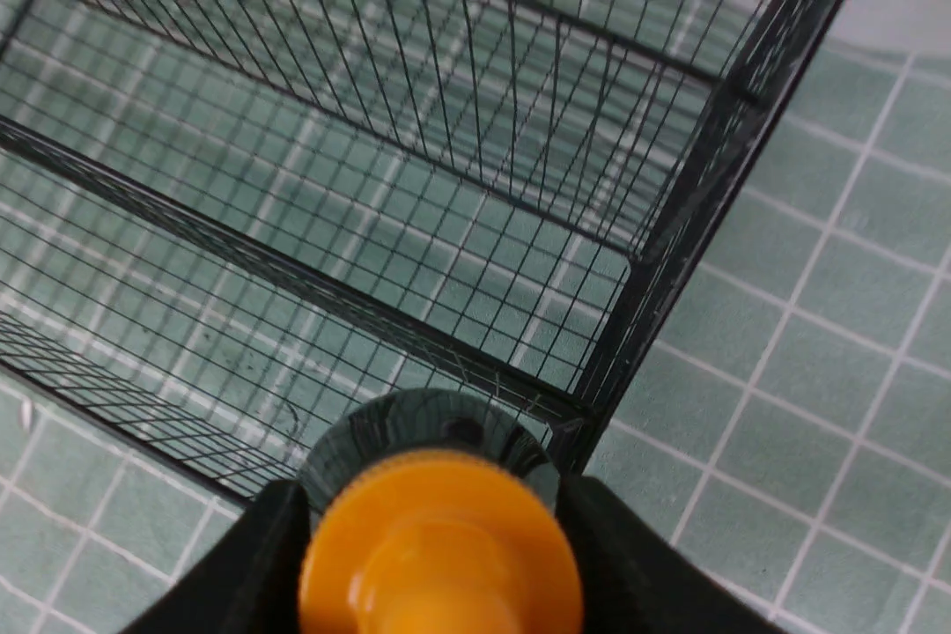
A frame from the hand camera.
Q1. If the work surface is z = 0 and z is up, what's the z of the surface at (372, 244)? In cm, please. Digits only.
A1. 0.0

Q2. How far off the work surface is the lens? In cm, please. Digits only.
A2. 36.9

